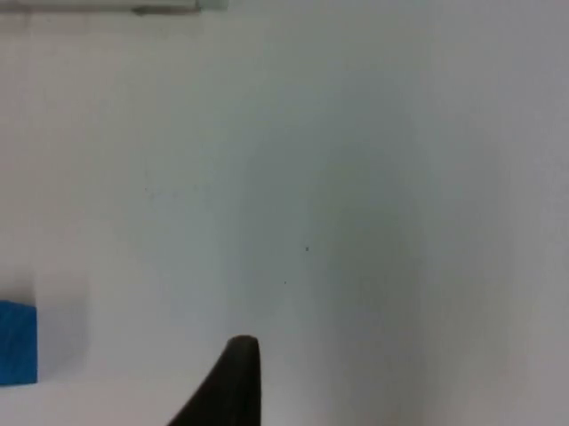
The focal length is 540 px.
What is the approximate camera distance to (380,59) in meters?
0.402

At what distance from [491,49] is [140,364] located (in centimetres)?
33.2

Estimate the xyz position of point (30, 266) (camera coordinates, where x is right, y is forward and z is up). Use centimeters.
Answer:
(-17.1, 37.0, -2.6)

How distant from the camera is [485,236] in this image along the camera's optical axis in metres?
0.364

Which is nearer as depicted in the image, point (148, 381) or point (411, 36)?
point (148, 381)

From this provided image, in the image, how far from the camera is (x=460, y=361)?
345mm

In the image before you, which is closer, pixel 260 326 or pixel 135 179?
pixel 260 326

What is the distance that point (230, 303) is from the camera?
0.359 m

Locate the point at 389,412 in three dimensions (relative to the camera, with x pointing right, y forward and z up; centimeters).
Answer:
(6.6, 33.9, -11.4)

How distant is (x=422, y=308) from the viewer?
0.354m

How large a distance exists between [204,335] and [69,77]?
21.8 cm

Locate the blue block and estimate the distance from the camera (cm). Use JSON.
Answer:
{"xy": [17, 342], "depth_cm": 33.1}

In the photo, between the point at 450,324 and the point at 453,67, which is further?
the point at 453,67

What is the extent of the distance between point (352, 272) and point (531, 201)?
0.131 meters

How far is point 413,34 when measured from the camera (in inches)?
16.01

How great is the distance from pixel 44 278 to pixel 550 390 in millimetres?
334

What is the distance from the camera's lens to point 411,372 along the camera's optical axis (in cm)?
34.4

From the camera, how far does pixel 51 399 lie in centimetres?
34.8
